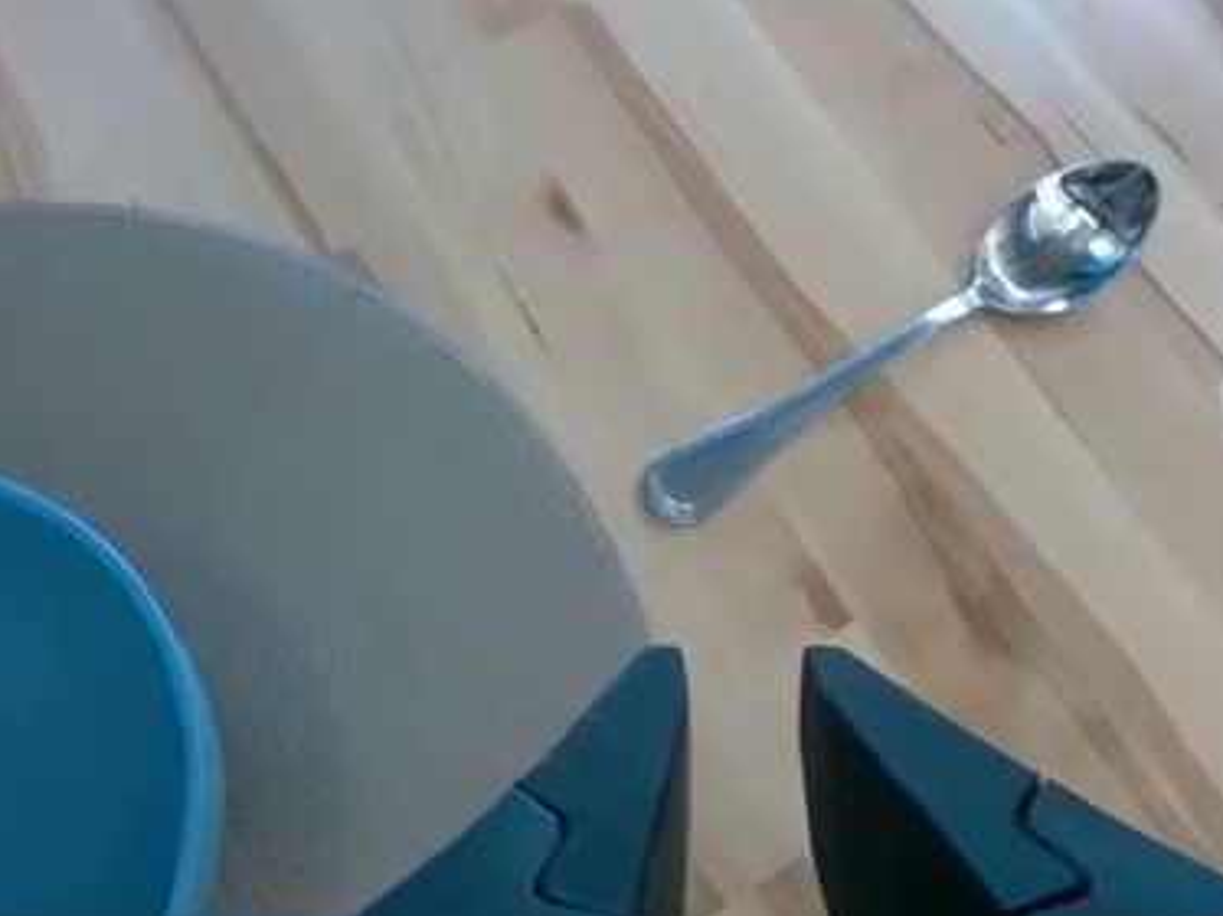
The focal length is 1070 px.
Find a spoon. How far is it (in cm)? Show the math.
Pixel: (1067, 237)
Edges: (672, 523), (1151, 177)
Size in the image = sqrt((1151 - 672)**2 + (523 - 177)**2) = 591 px
Physical size ~ 17.8 cm
Depth = focal length * physical size / size in the image = 1070 * 17.8 / 591 = 32.2 cm
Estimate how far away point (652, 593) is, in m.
0.295
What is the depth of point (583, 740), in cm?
8.2
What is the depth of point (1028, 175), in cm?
34.3
